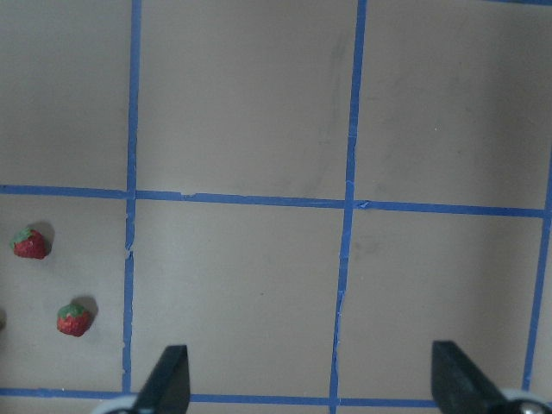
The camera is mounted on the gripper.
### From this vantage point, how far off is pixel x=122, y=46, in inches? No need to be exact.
Looks like 17 inches.

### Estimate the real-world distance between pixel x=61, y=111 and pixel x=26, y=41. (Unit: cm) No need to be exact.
Roughly 8 centimeters.

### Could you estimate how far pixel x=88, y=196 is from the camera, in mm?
Its depth is about 445 millimeters.

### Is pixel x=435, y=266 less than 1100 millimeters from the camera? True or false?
True.

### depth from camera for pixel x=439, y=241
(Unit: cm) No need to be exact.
Close to 46 centimeters.

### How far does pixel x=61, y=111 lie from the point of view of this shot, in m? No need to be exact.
Close to 0.44 meters.

